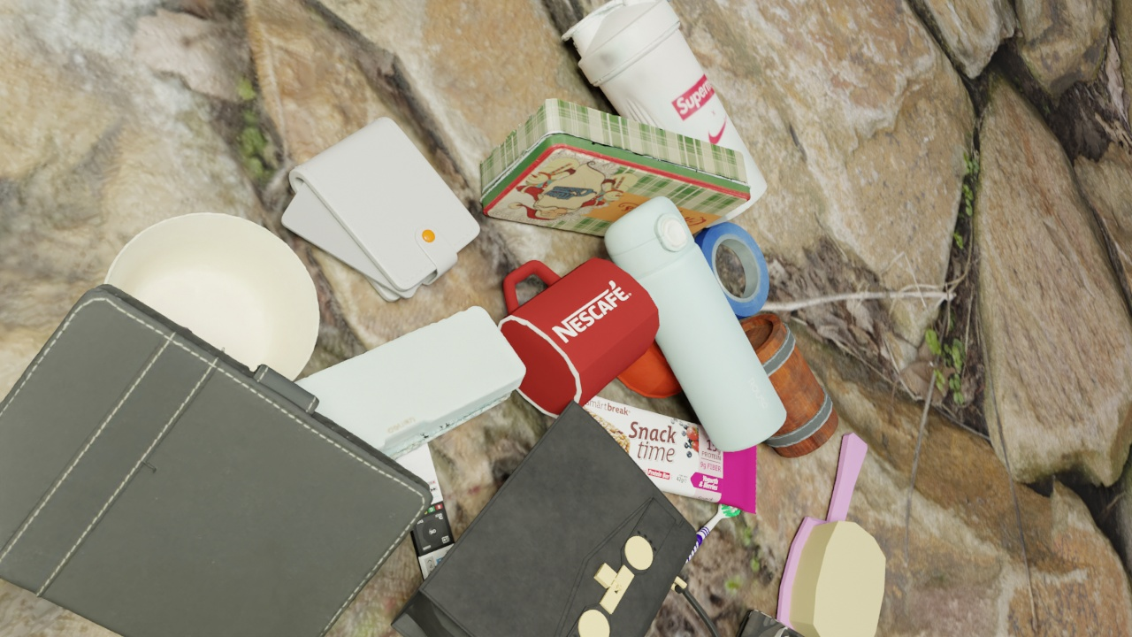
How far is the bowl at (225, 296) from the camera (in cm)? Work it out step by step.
Opposite edges: (126, 244), (312, 354)
Real size ≈ 12.8 cm
Apparent size = √((312 − 126)² + (354 − 244)²) = 216 px
Focal length ≈ 810 px
Depth = focal length × real size ÷ apparent size = 810 × 12.8 ÷ 216 = 48.0 cm
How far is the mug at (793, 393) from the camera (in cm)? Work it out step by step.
Opposite edges: (770, 313), (799, 457)
Real size ≈ 13.6 cm
Apparent size = √((799 − 770)² + (457 − 313)²) = 147 px
Depth = focal length × real size ÷ apparent size = 810 × 13.6 ÷ 147 = 74.9 cm
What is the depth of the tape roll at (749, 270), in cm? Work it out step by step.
Opposite edges: (712, 226), (759, 311)
Real size ≈ 9.4 cm
Apparent size = √((759 − 712)² + (311 − 226)²) = 97 px
Depth = focal length × real size ÷ apparent size = 810 × 9.4 ÷ 97 = 78.5 cm
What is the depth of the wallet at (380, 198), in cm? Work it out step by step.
Opposite edges: (322, 151), (431, 283)
Real size ≈ 12.1 cm
Apparent size = √((431 − 322)² + (283 − 151)²) = 171 px
Depth = focal length × real size ÷ apparent size = 810 × 12.1 ÷ 171 = 57.3 cm
